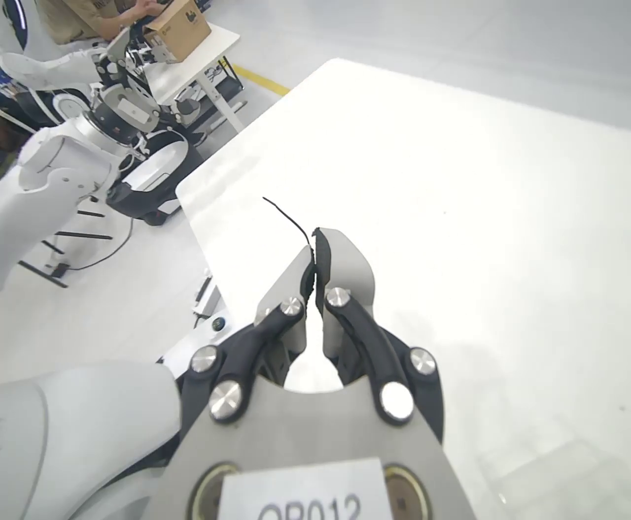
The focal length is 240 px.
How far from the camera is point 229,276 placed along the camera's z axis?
1.345 ft

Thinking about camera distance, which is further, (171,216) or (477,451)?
(171,216)

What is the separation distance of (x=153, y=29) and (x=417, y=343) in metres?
1.881

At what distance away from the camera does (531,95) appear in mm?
1073

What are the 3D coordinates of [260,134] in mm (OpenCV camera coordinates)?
(-149, -299, 569)

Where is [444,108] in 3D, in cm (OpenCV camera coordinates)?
(23.0, -25.9, 40.2)

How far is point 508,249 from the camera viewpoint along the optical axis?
0.275m

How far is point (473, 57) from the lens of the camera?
4.190ft

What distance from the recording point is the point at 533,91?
1078mm

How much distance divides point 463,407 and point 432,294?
121 mm

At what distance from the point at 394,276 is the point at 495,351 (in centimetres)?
13.3

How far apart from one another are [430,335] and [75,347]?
2431mm

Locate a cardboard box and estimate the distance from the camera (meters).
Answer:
[176,34], 1.216 meters

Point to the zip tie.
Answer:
[289,219]

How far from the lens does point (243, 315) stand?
14.35 inches

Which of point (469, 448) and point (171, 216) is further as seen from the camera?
point (171, 216)

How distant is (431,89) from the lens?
435 millimetres

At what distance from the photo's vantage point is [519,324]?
24.2 centimetres

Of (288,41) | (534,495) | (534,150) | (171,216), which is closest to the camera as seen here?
(534,495)
